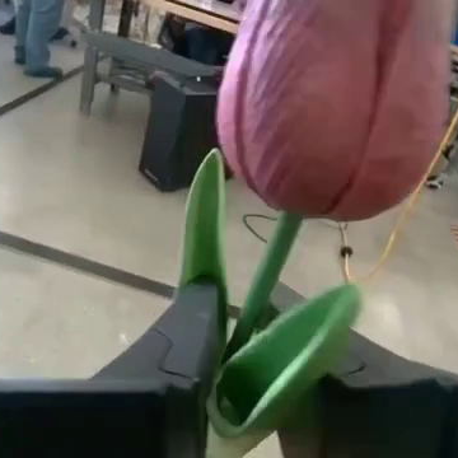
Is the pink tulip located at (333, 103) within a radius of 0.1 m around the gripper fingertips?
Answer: Yes
